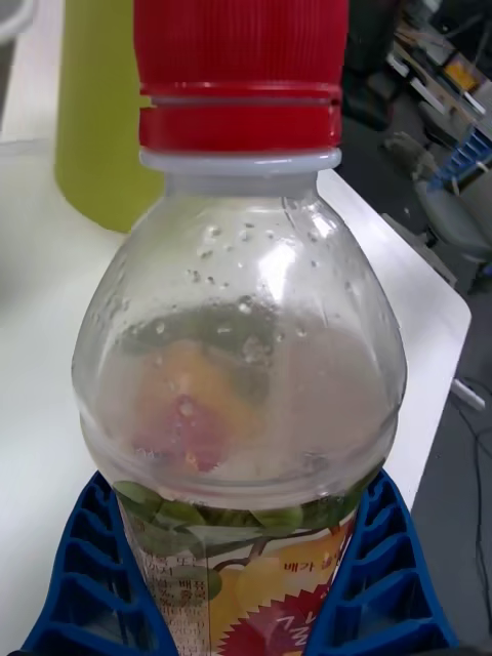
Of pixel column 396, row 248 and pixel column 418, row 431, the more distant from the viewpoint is pixel column 396, row 248.
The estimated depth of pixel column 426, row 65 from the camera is 3.14 metres.
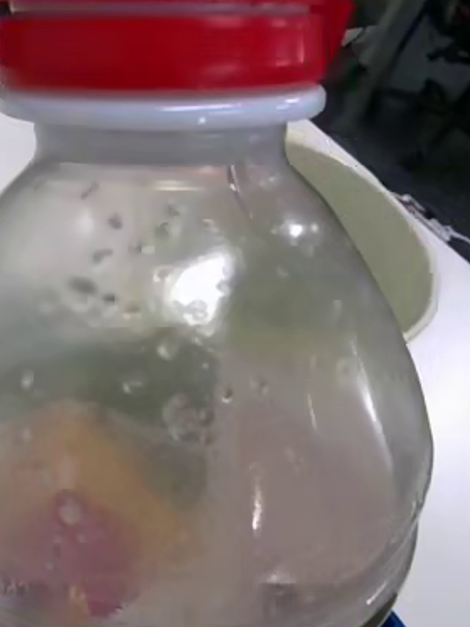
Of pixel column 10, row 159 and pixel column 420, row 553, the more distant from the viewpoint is pixel column 10, row 159.
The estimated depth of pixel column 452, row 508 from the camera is 0.65 metres.
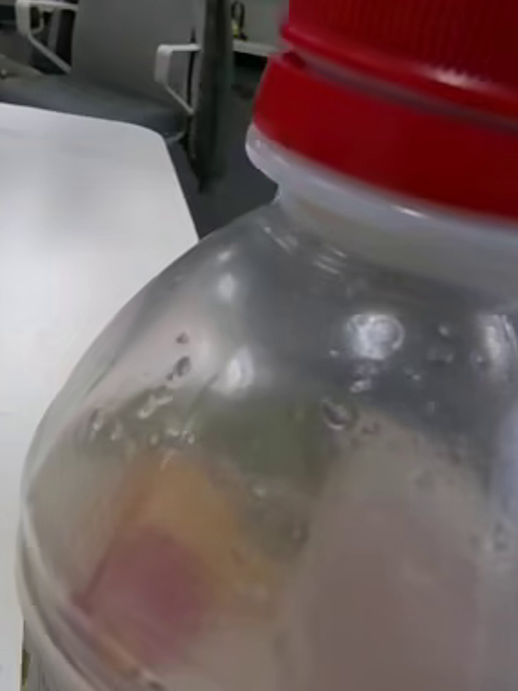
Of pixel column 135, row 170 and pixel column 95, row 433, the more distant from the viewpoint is pixel column 135, row 170.
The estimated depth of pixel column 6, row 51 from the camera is 3.86 metres.
